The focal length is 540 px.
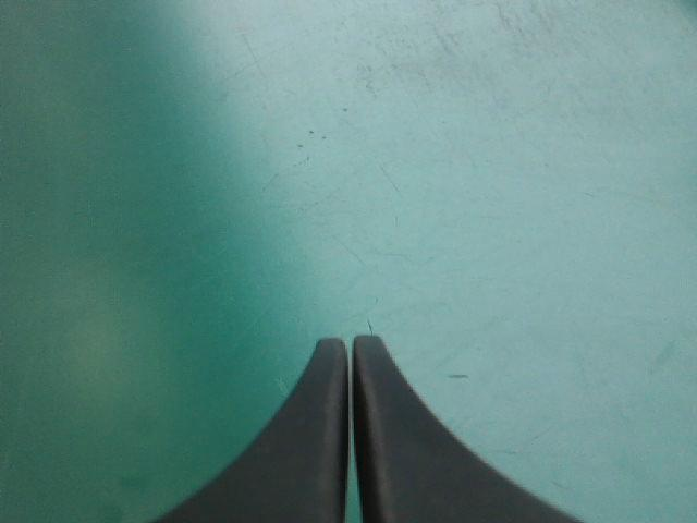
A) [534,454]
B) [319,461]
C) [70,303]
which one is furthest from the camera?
[70,303]

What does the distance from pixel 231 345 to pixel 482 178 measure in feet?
0.584

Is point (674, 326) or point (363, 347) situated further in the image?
point (674, 326)

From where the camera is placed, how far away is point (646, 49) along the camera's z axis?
36.9cm

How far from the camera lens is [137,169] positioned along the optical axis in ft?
1.206

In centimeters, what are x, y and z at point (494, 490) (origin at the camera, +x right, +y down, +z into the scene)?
(1.8, 3.0, 6.3)

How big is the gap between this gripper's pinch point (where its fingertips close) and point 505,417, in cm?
16.5

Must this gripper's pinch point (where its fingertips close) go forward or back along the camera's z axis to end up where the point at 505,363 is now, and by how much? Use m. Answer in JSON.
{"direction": "forward", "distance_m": 0.149}

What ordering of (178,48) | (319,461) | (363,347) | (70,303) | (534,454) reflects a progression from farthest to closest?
1. (178,48)
2. (70,303)
3. (534,454)
4. (363,347)
5. (319,461)

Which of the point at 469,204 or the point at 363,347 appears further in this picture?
the point at 469,204

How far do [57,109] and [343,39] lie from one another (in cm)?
22.2

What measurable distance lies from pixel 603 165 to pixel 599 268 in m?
0.071

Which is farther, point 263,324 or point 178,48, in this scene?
point 178,48

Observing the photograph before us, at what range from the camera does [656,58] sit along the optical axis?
1.192 feet

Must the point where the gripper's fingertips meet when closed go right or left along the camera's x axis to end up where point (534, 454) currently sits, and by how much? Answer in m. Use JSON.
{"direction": "right", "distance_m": 0.085}

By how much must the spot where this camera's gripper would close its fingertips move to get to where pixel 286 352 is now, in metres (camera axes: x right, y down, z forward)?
(-0.032, 0.031, 0.167)

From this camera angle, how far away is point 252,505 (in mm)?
61

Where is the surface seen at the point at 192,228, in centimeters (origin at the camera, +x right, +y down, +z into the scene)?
(-9.5, -0.4, 33.7)

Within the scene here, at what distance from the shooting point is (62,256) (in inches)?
13.28

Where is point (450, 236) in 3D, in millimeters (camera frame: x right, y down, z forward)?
(61, 1, 311)

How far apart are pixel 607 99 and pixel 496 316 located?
0.171 meters

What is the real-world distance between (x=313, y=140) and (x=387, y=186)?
6.5cm

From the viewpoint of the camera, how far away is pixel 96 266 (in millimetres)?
330

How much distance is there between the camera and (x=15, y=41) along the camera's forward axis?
0.460m

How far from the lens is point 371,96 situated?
0.377 metres

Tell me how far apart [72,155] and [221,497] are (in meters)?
0.375

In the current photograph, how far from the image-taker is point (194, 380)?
0.937 feet
